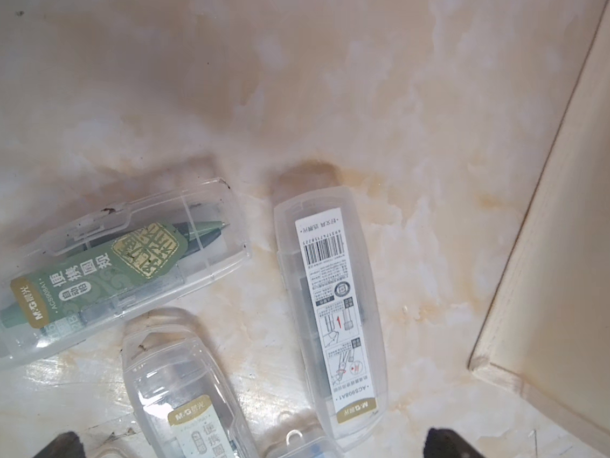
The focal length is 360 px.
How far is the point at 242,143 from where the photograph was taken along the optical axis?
178 millimetres

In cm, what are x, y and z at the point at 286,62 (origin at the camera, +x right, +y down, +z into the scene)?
(-1.1, -7.5, 18.1)

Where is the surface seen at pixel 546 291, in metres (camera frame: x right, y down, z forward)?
(0.152, 0.039, 0.257)

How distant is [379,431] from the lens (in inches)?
9.14

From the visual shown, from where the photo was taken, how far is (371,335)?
196 mm

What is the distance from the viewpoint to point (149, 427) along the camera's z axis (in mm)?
160

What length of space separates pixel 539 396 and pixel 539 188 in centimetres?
11.9

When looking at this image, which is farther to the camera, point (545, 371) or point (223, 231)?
point (545, 371)

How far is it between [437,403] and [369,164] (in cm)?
15.4

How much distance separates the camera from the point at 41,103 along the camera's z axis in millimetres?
143

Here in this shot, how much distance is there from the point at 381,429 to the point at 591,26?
0.258m

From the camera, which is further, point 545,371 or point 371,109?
point 545,371

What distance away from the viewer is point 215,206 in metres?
0.157

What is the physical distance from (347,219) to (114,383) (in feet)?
0.464

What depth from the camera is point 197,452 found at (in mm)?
168

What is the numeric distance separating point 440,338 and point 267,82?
177mm

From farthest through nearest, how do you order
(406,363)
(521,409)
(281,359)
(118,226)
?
(521,409) → (406,363) → (281,359) → (118,226)

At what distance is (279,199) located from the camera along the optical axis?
188 millimetres

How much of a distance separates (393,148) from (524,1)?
0.352ft

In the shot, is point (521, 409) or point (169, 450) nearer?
point (169, 450)

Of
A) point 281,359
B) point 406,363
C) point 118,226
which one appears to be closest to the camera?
point 118,226

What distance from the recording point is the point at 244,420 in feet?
0.609

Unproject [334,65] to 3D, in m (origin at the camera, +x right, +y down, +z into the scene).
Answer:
(0.013, -0.077, 0.191)
